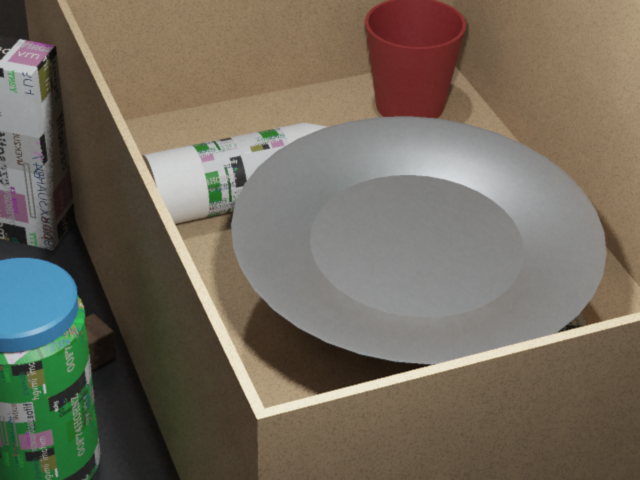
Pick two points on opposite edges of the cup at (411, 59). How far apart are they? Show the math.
Physical size ≈ 7.6 cm
Edge pixels: (370, 59), (457, 59)
Size in the image = 457 − 370 = 87 px
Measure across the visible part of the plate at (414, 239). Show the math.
Physical size ≈ 26.2 cm
Edge pixels: (235, 207), (602, 273)
Size in the image = √((602 − 235)² + (273 − 207)²) = 373 px
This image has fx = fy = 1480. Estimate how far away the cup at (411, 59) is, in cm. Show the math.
Distance = focal length × physical size ÷ size in the image = 1480 × 7.6 ÷ 87 = 129.3 cm
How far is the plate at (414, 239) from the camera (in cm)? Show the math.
Distance = focal length × physical size ÷ size in the image = 1480 × 26.2 ÷ 373 = 104.0 cm
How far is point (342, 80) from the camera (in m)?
1.38
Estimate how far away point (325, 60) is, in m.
1.37
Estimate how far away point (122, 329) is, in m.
1.10
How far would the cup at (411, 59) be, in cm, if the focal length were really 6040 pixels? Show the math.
Distance = focal length × physical size ÷ size in the image = 6040 × 7.6 ÷ 87 = 527.6 cm
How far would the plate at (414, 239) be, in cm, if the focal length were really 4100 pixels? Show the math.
Distance = focal length × physical size ÷ size in the image = 4100 × 26.2 ÷ 373 = 288.0 cm
